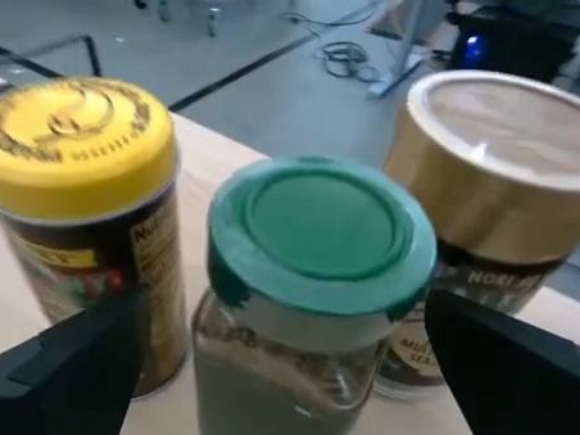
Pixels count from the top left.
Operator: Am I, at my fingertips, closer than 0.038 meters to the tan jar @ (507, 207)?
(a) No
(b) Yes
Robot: (a)
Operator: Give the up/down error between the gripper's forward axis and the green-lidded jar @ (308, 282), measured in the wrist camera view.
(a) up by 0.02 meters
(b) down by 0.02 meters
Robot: (a)
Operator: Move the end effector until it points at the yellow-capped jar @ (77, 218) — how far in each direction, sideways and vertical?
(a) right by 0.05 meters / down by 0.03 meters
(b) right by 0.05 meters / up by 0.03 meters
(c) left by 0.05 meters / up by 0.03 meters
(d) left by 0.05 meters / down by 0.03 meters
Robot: (c)
